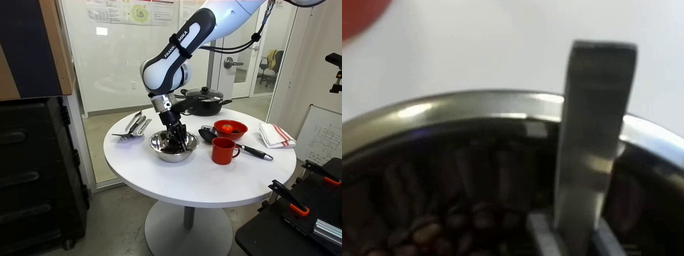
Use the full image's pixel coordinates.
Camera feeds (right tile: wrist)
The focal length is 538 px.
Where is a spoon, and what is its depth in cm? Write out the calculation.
Location: (594, 117)
Endpoints: (557, 148), (615, 158)
Span in the image = √((615 - 557)² + (158 - 148)²) = 59 px
Actual span ≈ 1.5 cm
Distance from the camera = focal length · actual span / span in the image = 538 · 1.5 / 59 = 13.7 cm
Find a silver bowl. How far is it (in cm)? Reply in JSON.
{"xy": [465, 103], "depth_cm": 17.5}
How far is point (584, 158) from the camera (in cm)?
14.3
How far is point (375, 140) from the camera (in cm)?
17.0
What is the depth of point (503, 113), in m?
0.174
